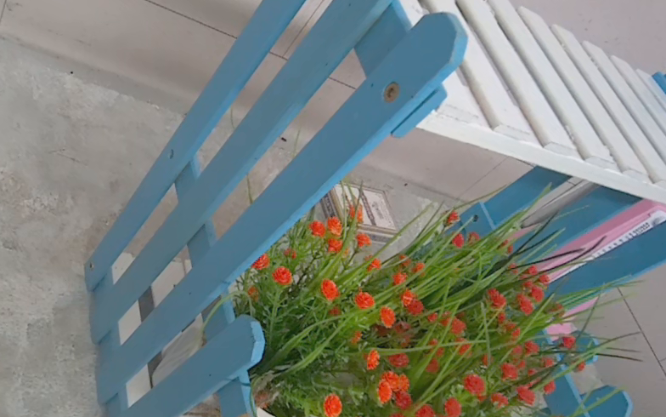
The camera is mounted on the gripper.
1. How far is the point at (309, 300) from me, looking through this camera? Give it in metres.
0.292 metres.
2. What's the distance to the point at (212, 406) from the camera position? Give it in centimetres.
About 30.9 centimetres from the camera.
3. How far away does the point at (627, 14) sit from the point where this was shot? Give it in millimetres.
676 millimetres or so.
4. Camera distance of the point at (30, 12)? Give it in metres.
It's about 0.463 metres away.
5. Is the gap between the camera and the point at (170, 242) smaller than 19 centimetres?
no
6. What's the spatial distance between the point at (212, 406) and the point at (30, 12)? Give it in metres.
Around 0.369 metres.
